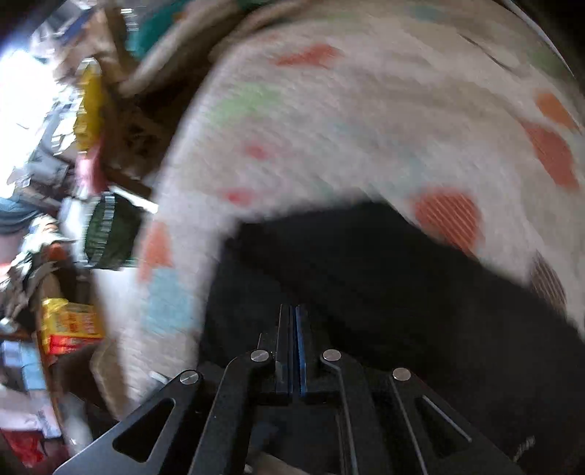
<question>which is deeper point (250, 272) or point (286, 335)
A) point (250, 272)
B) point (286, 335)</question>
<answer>A</answer>
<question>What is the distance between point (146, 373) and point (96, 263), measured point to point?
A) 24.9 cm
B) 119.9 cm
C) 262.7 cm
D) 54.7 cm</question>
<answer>D</answer>
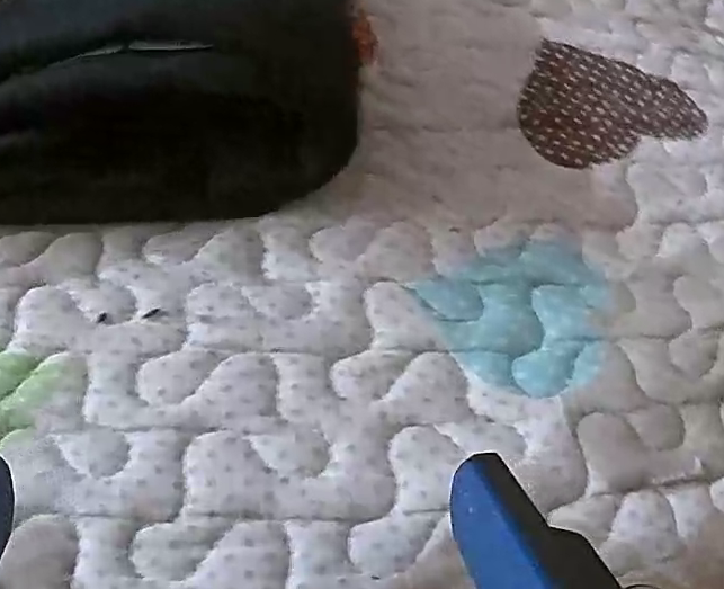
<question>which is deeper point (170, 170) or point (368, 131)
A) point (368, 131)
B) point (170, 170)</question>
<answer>A</answer>
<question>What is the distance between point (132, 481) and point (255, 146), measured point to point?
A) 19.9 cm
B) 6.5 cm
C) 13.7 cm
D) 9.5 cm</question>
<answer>D</answer>
